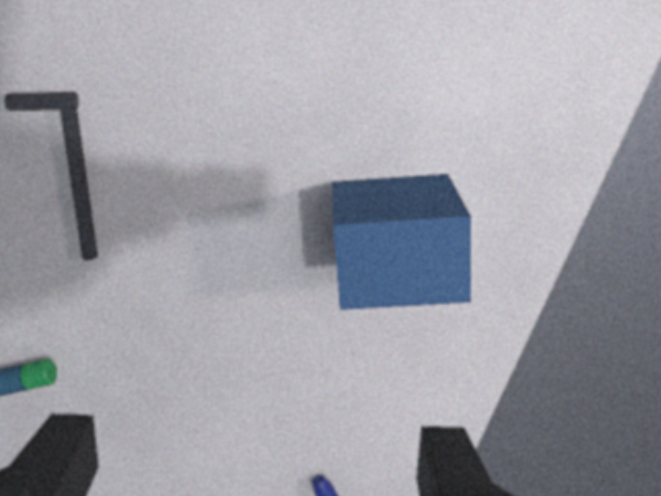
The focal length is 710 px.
1. Please compute the straight-line distance between the surface at (x=589, y=256) and the block at (x=401, y=243).
Options: 1012 millimeters | 564 millimeters
1012 millimeters
2. Say whether the surface at (x=274, y=251) sits closer to the lens than the block at (x=401, y=243) does.
Options: No | Yes
No
3. please estimate depth for the hex key at (x=72, y=154)
Options: 305 millimeters | 107 millimeters | 180 millimeters | 517 millimeters
305 millimeters
